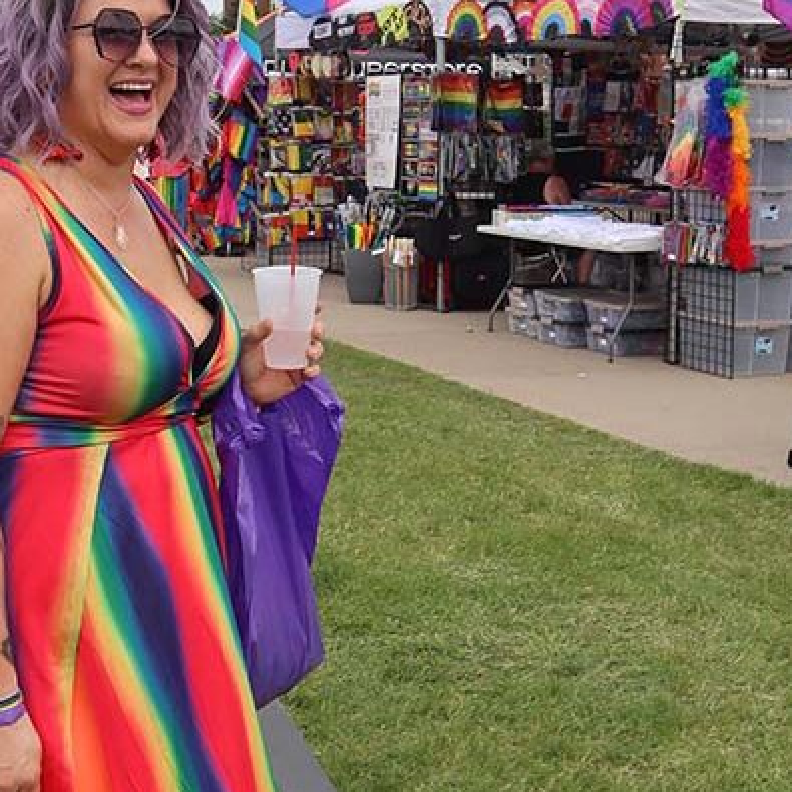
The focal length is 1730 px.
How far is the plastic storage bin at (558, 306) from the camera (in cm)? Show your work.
Edge pixels: (535, 309), (586, 309)
Actual size: about 34.9 cm
Size in the image = 586 - 535 = 51 px
Depth = focal length * actual size / size in the image = 1730 * 34.9 / 51 = 1183.9 cm
